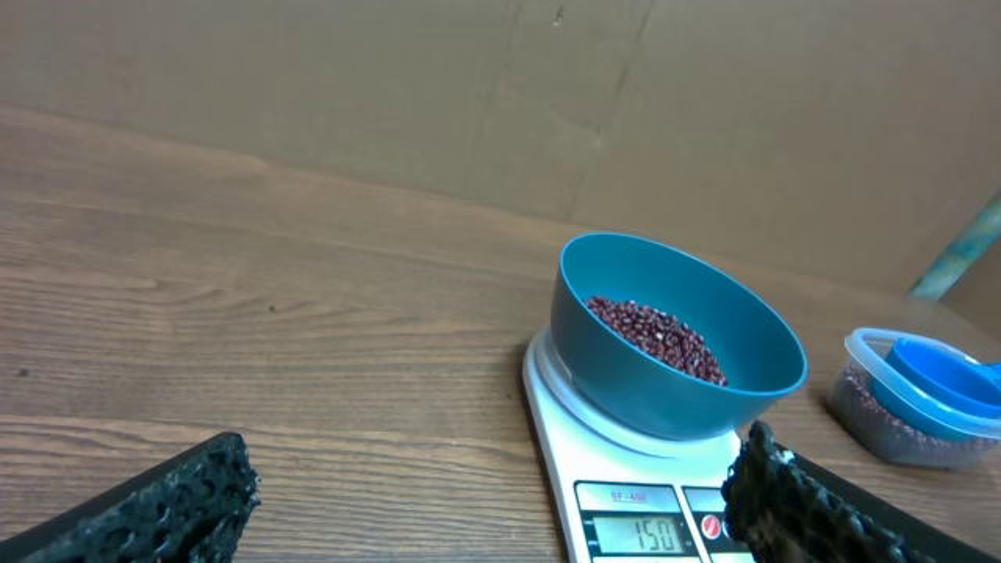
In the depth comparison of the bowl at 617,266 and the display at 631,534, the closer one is the display.
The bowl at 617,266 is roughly 0.138 meters across.
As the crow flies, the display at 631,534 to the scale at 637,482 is 0.034 meters.
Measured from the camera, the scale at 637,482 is 0.302 meters away.
